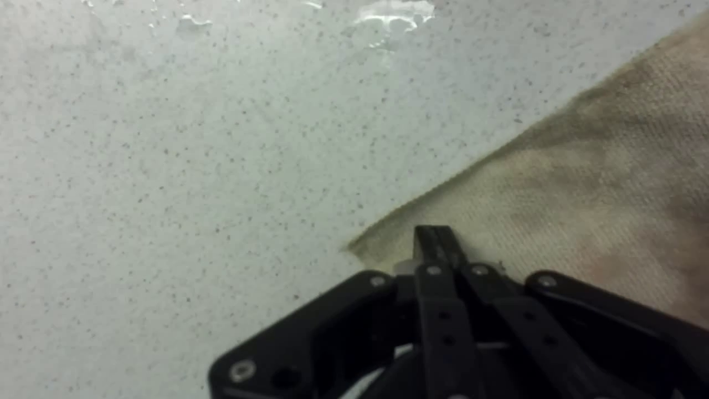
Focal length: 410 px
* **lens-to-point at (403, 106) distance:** 17 cm
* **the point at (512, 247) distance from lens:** 17 cm
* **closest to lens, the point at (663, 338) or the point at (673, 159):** The point at (663, 338)
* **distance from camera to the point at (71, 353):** 22 cm
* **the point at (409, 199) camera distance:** 18 cm
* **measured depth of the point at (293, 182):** 19 cm
